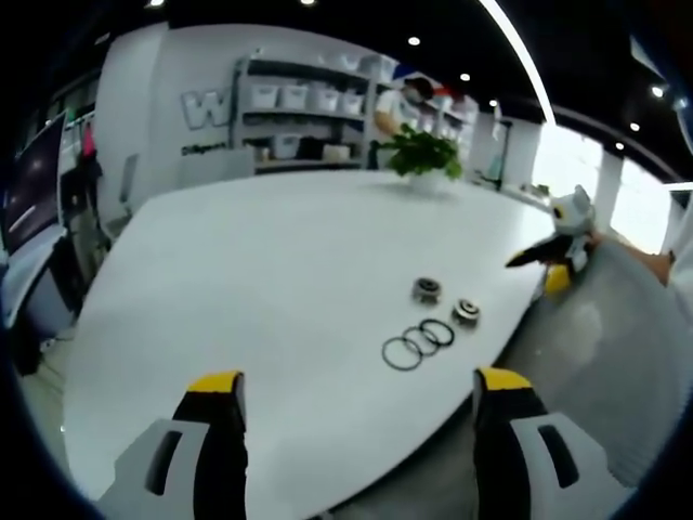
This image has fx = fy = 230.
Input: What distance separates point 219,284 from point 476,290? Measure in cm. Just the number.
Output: 40.3
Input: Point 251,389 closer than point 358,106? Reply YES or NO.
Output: YES.
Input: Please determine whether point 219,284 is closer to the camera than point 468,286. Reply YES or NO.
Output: YES.
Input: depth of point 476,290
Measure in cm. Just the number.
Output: 34.2
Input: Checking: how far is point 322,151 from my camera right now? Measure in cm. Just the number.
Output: 226.4
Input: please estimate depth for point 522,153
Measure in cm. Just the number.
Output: 344.1
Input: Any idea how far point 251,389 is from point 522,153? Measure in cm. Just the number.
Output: 547.5
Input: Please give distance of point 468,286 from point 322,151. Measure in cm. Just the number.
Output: 236.6
